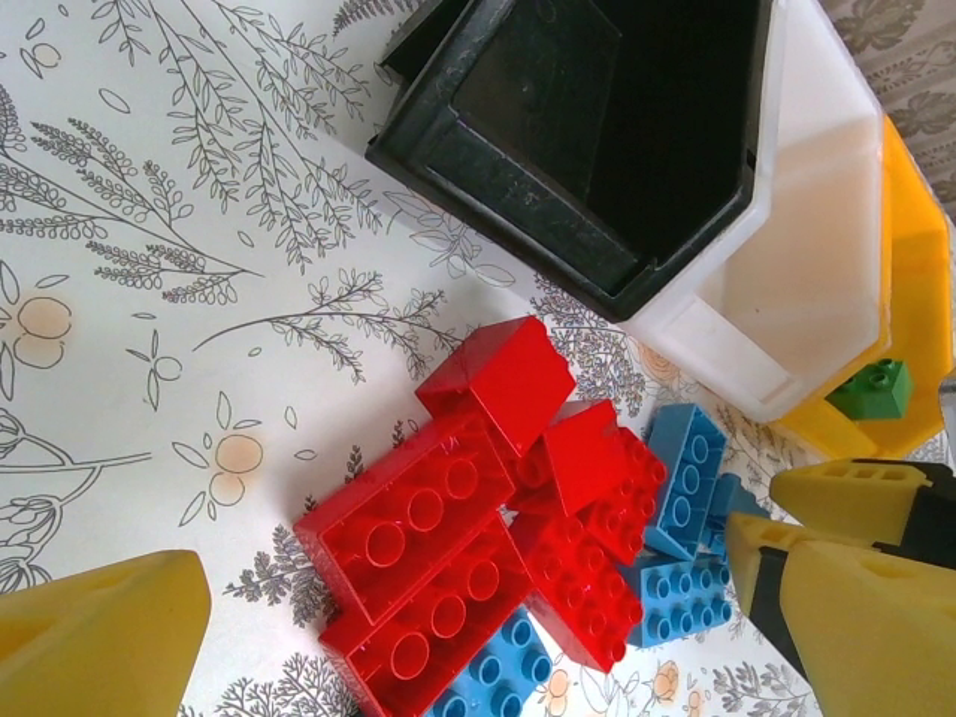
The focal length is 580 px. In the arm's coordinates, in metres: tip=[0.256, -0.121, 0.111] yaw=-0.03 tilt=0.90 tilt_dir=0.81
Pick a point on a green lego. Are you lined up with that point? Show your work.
Green lego: pixel (877, 395)
Where the gripper would land if it went straight down: (289, 528)
Gap right in the image ~ 0.310 m
Gap up in the image ~ 0.050 m
Image right, in the arm's axes = (cos(yaw), sin(yaw)) = (cos(-0.03), sin(-0.03)) = (1.000, -0.030)
Image up, in the arm's axes = (-sin(yaw), cos(yaw)) = (0.030, 1.000)
Move = gap right * image right + gap up * image up = 0.310 * (1.000, -0.030) + 0.050 * (0.030, 1.000) = (0.311, 0.041) m
Target = tip + move = (0.256, -0.121) + (0.311, 0.041) = (0.567, -0.080) m
Length of the move = sqrt(0.311**2 + 0.041**2) = 0.314 m
Lined up (within 0.02 m)? 0.314 >= 0.02, so no
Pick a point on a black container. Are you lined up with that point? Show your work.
Black container: pixel (583, 130)
Where the gripper would land if it went straight down: (289, 528)
Gap right in the image ~ 0.135 m
Gap up in the image ~ 0.171 m
Image right, in the arm's axes = (cos(yaw), sin(yaw)) = (cos(-0.03), sin(-0.03)) = (1.000, -0.030)
Image up, in the arm's axes = (-sin(yaw), cos(yaw)) = (0.030, 1.000)
Move = gap right * image right + gap up * image up = 0.135 * (1.000, -0.030) + 0.171 * (0.030, 1.000) = (0.140, 0.167) m
Target = tip + move = (0.256, -0.121) + (0.140, 0.167) = (0.396, 0.046) m
Length of the move = sqrt(0.140**2 + 0.167**2) = 0.218 m
Lined up (within 0.02 m)? 0.218 >= 0.02, so no
